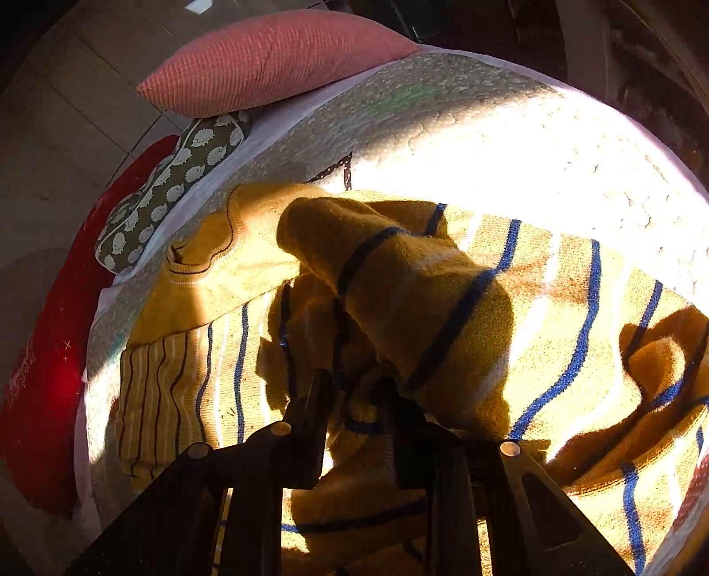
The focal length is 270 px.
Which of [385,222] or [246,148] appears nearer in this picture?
[385,222]

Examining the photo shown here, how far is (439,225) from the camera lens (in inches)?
5.38

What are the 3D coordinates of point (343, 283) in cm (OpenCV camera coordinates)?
(-0.2, -0.8, 10.0)

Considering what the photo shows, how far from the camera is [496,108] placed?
0.149m

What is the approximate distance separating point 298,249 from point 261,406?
0.087 metres

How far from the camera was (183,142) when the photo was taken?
1.148 feet

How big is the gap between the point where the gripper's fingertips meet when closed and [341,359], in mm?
14

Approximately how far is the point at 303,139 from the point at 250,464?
1.018 feet

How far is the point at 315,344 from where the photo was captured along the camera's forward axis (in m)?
0.134

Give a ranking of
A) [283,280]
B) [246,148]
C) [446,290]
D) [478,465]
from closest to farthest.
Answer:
1. [478,465]
2. [446,290]
3. [283,280]
4. [246,148]

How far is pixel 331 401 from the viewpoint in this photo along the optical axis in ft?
0.349

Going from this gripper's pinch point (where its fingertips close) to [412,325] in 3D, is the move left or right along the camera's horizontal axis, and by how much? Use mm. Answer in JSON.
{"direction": "right", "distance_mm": 19}

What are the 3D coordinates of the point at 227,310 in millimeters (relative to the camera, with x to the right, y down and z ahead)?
(-91, 4, 190)

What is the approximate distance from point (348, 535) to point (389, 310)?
0.341 feet

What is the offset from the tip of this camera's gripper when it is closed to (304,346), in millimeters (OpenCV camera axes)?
(-24, -15, 10)

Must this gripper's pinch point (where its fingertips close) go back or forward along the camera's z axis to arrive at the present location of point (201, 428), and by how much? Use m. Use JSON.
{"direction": "forward", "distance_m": 0.024}

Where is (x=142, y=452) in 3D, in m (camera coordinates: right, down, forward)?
(-0.202, 0.143, 0.178)

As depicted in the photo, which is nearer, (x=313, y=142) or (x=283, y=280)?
(x=283, y=280)

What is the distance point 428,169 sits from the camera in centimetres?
15.6

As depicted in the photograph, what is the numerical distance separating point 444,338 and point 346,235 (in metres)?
0.054

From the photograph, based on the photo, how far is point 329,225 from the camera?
10.9 centimetres

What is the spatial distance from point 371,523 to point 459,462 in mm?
63

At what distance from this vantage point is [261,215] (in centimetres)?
16.5

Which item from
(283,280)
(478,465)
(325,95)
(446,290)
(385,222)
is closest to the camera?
(478,465)

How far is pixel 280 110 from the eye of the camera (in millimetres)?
387

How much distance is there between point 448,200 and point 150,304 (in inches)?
12.43

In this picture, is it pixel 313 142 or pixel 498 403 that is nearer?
pixel 498 403
